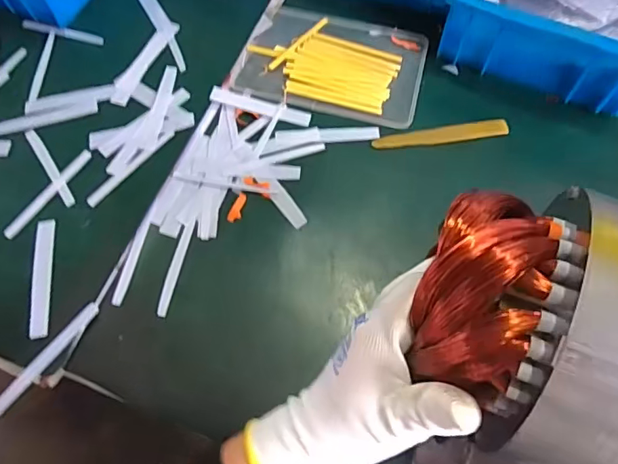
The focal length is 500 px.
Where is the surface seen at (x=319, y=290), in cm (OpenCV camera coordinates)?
(0.9, 4.7, 41.7)

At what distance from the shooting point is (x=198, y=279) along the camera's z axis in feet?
1.376

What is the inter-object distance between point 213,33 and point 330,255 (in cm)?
27.0

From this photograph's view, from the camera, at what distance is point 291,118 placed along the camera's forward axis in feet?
1.568

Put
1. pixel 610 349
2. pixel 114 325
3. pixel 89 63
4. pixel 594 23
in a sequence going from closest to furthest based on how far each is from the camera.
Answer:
pixel 610 349
pixel 114 325
pixel 594 23
pixel 89 63

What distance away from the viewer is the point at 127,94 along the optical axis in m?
0.484

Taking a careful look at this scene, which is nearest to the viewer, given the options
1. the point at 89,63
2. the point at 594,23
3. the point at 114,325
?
the point at 114,325

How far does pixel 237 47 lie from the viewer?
0.504 metres

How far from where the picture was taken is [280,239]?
1.415ft

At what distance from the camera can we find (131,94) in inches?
19.05

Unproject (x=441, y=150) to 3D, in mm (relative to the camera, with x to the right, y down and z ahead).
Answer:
(125, -78, 470)

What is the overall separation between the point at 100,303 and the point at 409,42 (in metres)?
0.388

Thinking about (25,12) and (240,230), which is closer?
(240,230)

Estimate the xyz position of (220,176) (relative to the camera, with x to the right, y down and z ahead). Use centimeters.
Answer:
(-8.0, -5.1, 45.5)

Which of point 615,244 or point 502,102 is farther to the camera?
point 502,102

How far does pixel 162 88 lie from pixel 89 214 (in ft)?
0.469

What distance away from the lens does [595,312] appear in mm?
212

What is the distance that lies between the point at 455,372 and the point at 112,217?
12.21 inches

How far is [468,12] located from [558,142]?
14.7cm

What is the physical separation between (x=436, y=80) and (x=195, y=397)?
366 millimetres

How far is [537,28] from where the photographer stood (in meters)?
0.431

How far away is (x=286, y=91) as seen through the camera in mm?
484

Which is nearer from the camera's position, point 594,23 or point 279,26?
point 594,23
